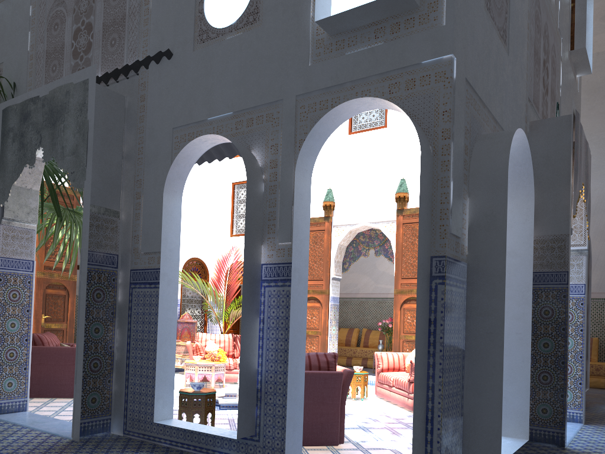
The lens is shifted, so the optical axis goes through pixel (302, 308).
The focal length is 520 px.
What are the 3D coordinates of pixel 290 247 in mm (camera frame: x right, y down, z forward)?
(-64, -321, 2732)

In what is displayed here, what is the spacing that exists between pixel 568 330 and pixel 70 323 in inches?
230

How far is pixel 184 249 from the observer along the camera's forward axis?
28.0ft

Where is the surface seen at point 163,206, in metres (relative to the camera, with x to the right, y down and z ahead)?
(-0.83, -0.61, 3.09)

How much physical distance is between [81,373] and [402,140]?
576cm

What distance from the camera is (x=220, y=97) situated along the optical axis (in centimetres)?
306

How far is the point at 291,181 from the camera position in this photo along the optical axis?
2737mm

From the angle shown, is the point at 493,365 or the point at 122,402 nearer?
the point at 493,365

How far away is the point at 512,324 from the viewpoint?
300 cm

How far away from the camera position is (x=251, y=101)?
2.92 meters

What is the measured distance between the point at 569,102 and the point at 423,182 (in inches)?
162

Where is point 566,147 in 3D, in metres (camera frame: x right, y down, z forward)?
(1.84, -1.13, 3.62)

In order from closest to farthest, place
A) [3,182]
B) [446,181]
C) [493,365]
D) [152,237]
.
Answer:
[446,181]
[493,365]
[152,237]
[3,182]

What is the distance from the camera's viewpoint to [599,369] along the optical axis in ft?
24.0

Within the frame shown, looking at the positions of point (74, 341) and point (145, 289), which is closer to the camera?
point (145, 289)

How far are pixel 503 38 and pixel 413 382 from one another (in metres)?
3.26

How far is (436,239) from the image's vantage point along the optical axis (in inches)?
90.1

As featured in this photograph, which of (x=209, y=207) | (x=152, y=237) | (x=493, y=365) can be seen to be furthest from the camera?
(x=209, y=207)

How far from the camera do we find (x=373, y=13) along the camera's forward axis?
8.01 feet

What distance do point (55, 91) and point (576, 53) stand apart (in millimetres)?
5016

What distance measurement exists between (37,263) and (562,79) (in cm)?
612

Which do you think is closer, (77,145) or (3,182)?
(77,145)

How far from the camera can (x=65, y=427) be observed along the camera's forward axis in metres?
3.58
